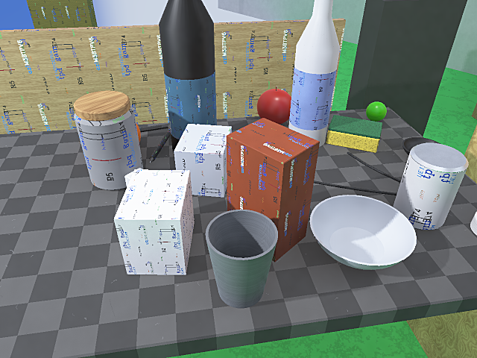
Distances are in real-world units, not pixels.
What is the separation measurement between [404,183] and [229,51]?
0.727m

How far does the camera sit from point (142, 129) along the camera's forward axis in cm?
79.3

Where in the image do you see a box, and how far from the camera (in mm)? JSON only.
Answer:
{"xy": [273, 177], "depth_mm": 438}

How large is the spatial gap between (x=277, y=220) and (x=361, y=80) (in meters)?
1.604

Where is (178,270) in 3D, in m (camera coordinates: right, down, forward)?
(-0.076, 0.116, 0.483)

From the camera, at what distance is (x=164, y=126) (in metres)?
0.805

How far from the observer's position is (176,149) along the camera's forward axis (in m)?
0.582

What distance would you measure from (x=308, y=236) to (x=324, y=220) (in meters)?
0.033

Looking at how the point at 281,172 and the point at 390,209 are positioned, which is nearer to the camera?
the point at 281,172

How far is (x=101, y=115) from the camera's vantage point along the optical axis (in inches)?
21.79

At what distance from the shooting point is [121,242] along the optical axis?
455 mm

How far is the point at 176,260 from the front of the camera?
1.550 feet

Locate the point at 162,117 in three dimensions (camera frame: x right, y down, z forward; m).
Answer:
(-0.237, -0.193, 1.193)

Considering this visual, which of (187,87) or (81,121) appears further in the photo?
(187,87)

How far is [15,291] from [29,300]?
0.087ft

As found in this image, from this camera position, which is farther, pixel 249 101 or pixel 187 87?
pixel 249 101

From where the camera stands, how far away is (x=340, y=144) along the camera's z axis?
751 millimetres

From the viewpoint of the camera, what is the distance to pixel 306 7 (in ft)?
15.215
